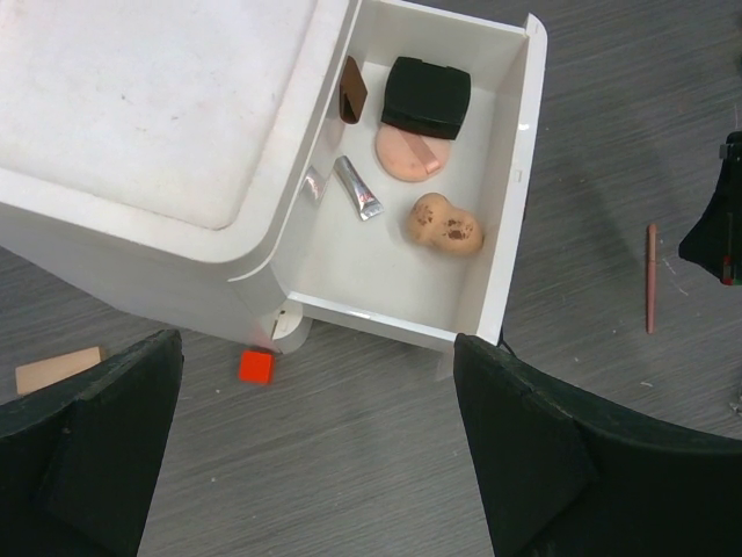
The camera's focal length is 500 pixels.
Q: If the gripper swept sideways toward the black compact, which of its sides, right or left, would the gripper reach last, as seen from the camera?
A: right
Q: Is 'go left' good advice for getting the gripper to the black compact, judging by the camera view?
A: no
